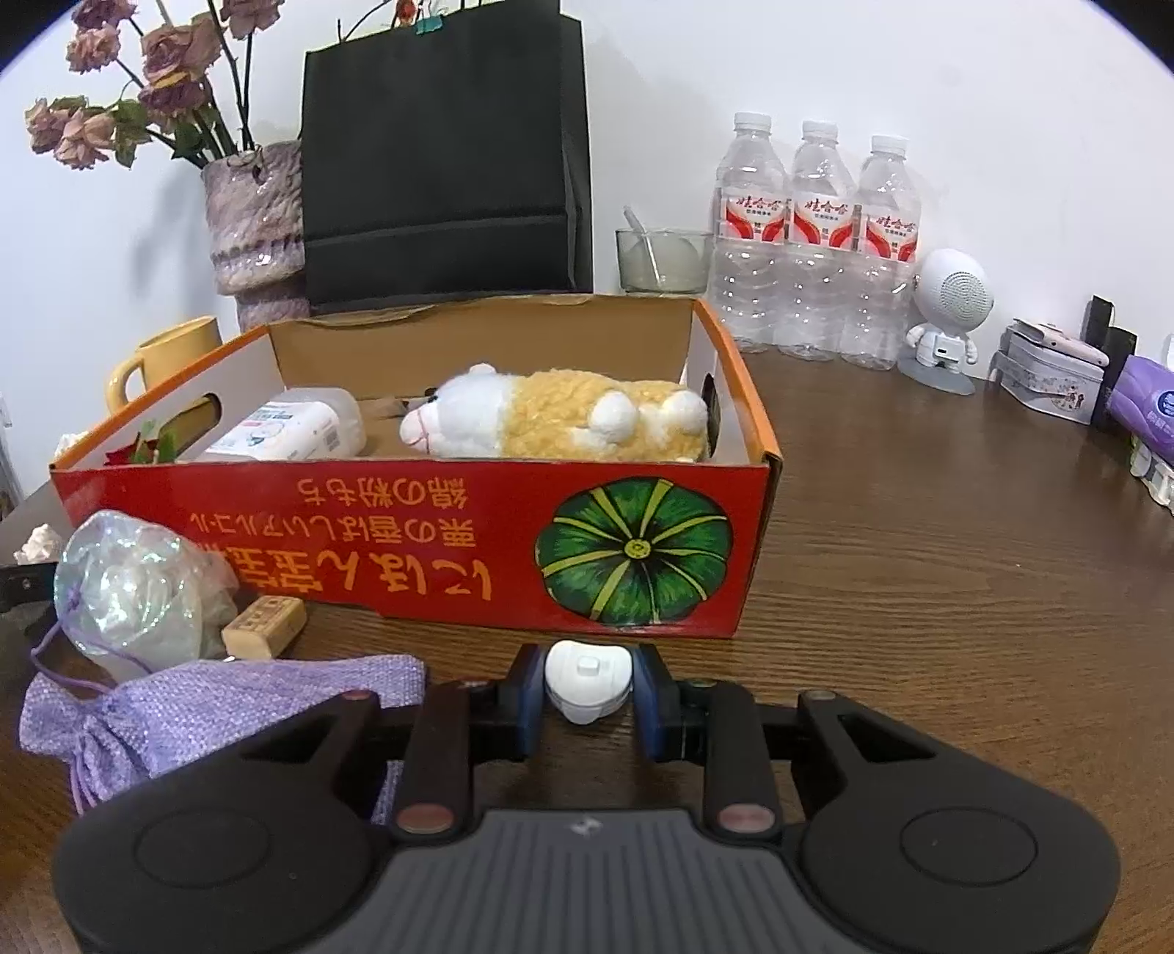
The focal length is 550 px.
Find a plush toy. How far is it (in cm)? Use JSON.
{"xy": [569, 415], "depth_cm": 19.9}
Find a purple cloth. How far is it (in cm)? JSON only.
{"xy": [156, 723], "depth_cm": 10.4}
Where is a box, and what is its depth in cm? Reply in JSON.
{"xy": [397, 531], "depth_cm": 16.8}
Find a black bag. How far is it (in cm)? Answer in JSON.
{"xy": [446, 164], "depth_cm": 36.1}
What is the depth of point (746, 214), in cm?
39.5
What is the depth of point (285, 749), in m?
0.070
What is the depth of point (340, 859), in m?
0.045
